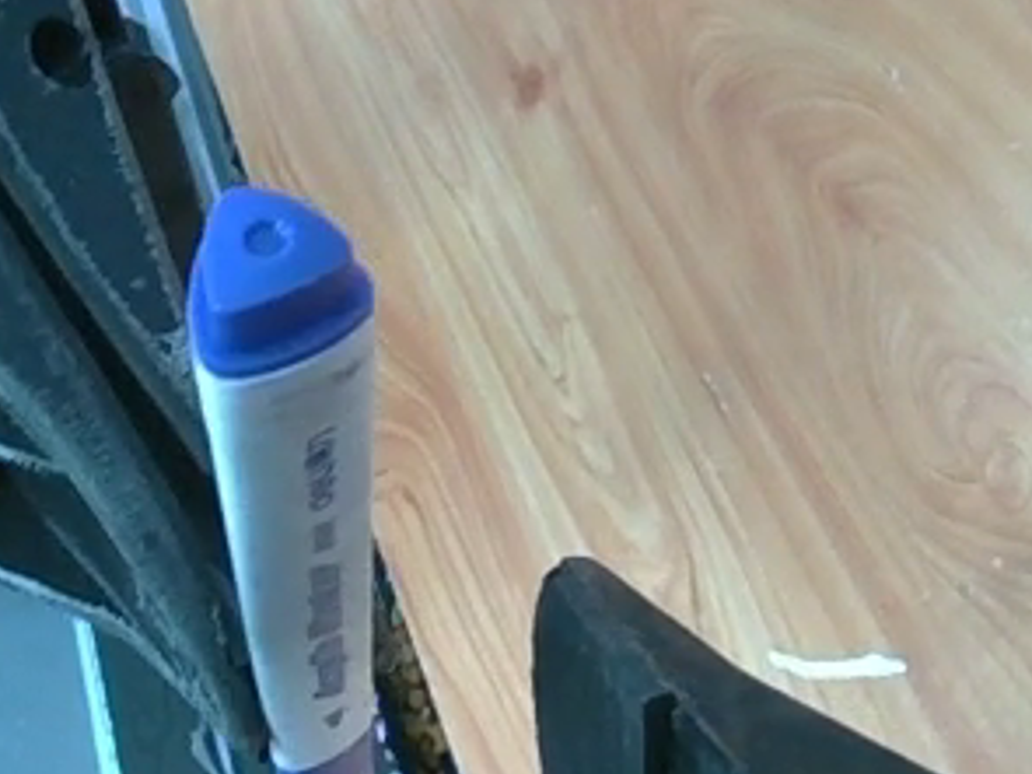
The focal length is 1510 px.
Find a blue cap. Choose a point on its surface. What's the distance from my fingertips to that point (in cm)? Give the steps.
Where the fingertips would meet: at (243, 573), depth ~ 14.9 cm
Blue cap: at (281, 285), depth ~ 10.0 cm
Forward = object depth - fingertip depth = 10.0 - 14.9 = -4.9 cm
Right of the fingertips ~ 0.4 cm
Down from the fingertips ~ -2.5 cm
Straight-line distance = sqrt(forward**2 + right**2 + down**2) = sqrt((-4.9)**2 + 0.4**2 + (-2.5)**2) = 5.5 cm
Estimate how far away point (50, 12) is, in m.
0.174
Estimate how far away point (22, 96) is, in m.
0.172
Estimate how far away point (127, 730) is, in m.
0.527
